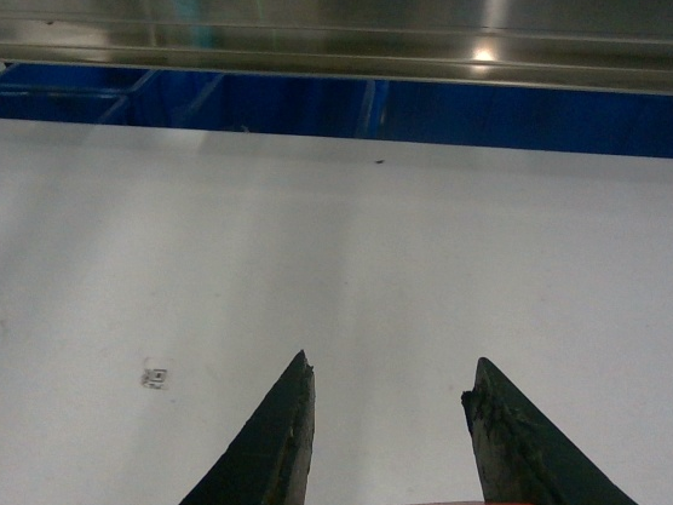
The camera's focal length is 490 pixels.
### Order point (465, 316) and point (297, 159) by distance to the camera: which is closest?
Point (465, 316).

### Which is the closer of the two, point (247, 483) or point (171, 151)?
Point (247, 483).

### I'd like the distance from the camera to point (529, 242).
Roughly 13.7 inches.

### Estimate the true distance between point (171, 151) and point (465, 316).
Roughly 11.3 inches.

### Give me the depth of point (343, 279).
Roughly 13.0 inches.

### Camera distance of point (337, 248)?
Roughly 13.7 inches.

